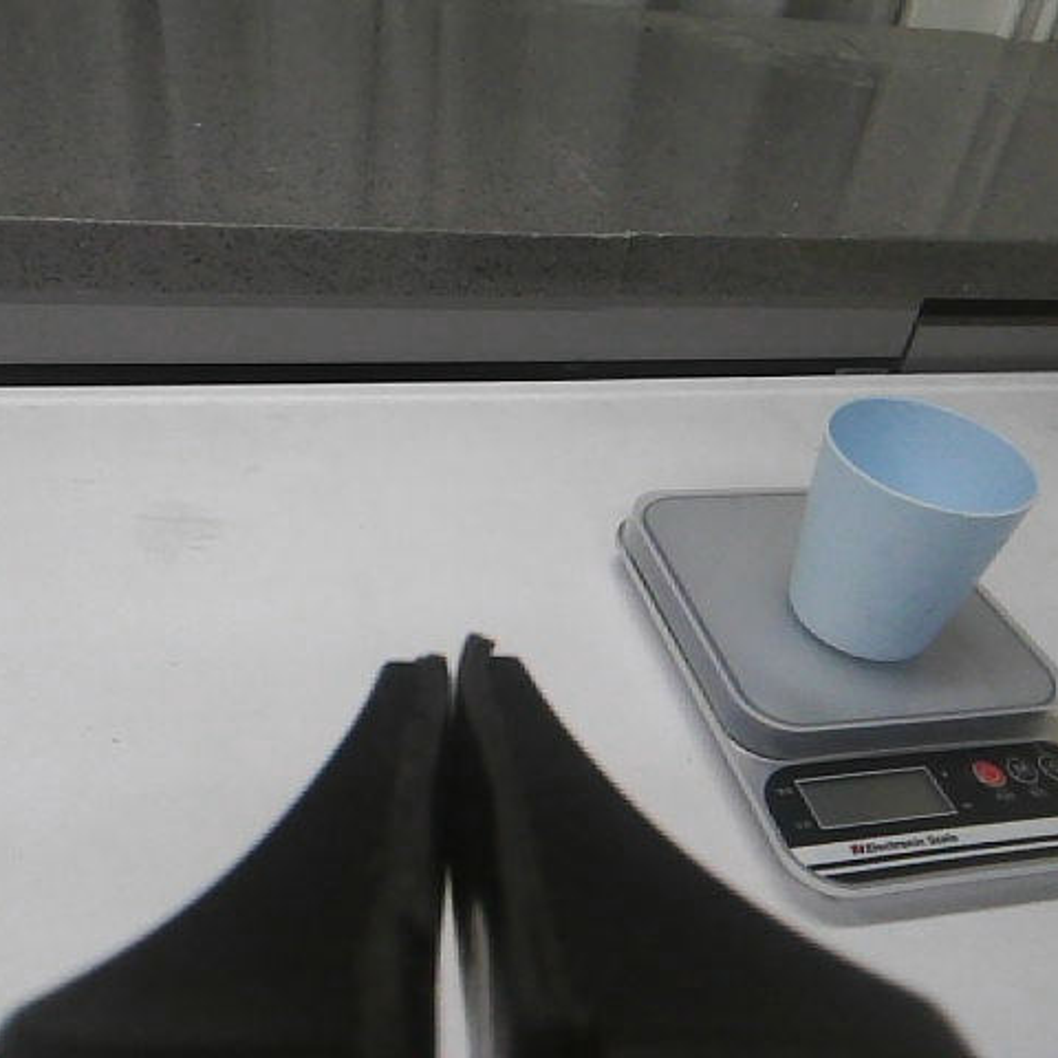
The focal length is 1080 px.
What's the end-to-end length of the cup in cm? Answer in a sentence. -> In the real world, the longest dimension of the cup is about 10.2 cm.
